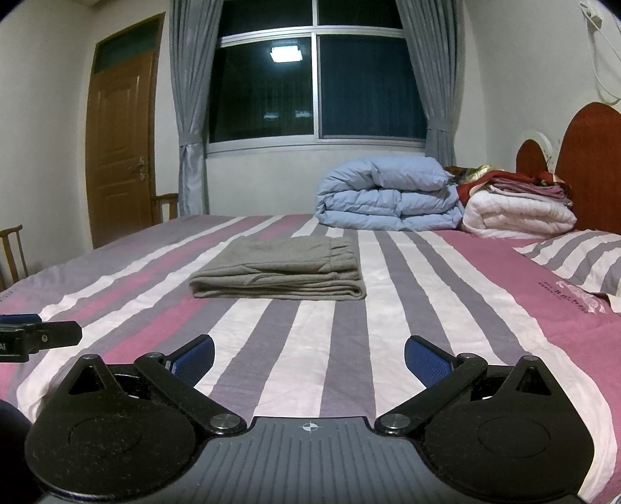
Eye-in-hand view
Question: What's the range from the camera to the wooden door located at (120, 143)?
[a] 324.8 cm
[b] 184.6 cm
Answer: b

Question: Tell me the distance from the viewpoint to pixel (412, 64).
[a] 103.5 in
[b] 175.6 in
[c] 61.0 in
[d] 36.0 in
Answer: c

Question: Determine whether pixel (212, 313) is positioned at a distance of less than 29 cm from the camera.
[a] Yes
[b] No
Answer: b

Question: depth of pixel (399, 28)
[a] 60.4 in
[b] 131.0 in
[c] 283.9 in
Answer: a

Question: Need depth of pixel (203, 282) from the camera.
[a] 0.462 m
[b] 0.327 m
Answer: a

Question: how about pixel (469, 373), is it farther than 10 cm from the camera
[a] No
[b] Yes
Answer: a

